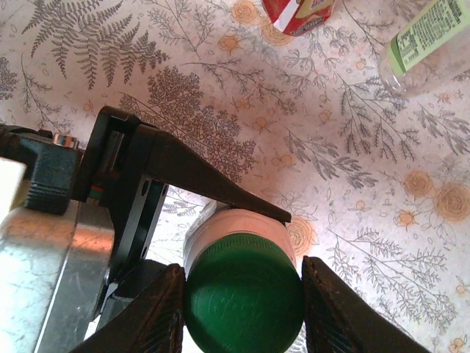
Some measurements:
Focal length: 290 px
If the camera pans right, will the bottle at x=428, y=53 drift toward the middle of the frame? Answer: yes
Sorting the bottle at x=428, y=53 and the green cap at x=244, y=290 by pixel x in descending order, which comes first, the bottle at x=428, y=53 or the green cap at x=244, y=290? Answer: the bottle
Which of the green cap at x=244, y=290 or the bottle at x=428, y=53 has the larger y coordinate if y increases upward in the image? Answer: the bottle
